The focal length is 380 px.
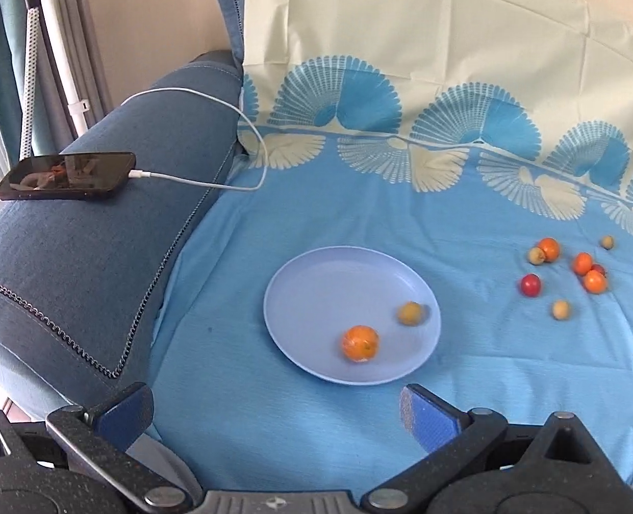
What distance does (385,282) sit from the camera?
0.47 metres

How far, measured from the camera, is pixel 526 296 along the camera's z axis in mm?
470

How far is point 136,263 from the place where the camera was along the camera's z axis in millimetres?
370

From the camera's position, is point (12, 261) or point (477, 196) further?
point (477, 196)

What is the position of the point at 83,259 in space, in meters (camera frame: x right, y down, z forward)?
(-0.210, -0.002, 0.299)

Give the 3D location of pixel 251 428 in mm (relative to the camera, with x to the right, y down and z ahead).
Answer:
(-60, 160, 326)

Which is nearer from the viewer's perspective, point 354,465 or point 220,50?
point 354,465

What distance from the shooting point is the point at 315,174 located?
665 millimetres

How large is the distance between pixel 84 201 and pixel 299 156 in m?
0.45

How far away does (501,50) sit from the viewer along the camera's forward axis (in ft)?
2.02

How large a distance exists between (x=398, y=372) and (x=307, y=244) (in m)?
0.23

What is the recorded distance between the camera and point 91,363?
27.6 centimetres

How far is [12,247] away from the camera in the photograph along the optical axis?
26.4 cm

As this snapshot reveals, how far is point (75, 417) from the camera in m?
0.08

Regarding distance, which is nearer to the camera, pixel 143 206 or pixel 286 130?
pixel 143 206

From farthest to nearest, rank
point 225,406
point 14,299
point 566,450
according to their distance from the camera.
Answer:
point 225,406
point 14,299
point 566,450

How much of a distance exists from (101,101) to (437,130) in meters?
0.91

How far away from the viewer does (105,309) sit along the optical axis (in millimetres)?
309

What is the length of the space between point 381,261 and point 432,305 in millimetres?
90

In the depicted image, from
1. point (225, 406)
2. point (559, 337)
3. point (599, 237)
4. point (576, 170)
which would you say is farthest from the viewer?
point (576, 170)

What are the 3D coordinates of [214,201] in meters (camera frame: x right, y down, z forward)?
(-0.162, -0.091, 0.590)

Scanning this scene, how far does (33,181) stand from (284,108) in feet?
1.66

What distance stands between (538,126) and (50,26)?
1032mm
